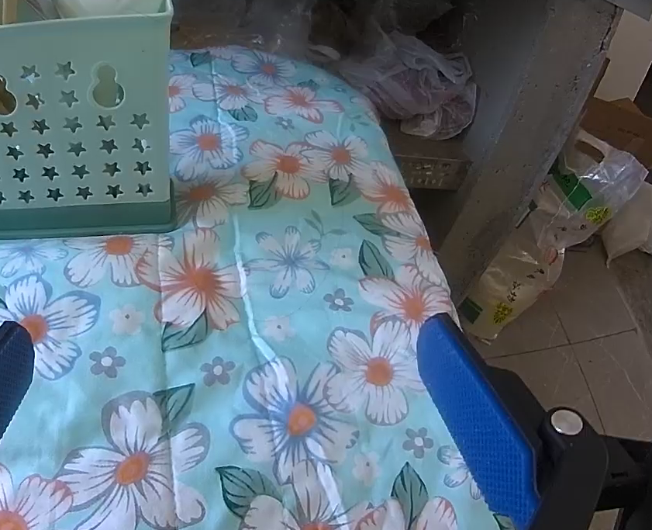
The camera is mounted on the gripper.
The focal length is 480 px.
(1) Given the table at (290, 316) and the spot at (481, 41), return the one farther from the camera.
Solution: The spot at (481, 41).
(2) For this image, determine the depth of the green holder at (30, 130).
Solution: About 20.9 centimetres.
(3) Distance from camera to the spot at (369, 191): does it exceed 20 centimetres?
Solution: Yep.
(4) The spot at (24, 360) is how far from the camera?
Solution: About 8.9 centimetres.
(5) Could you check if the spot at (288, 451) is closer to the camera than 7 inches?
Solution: Nope.
